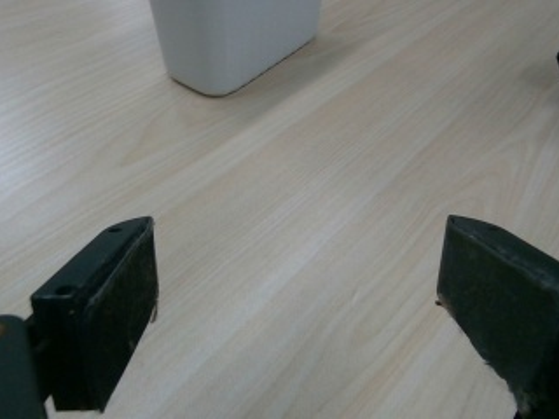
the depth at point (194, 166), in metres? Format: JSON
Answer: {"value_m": 0.242}
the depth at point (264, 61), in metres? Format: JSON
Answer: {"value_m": 0.303}
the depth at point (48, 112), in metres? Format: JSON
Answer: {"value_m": 0.270}
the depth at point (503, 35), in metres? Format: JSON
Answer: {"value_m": 0.376}
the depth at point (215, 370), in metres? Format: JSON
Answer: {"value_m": 0.163}
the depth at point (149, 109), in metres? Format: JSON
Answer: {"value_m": 0.279}
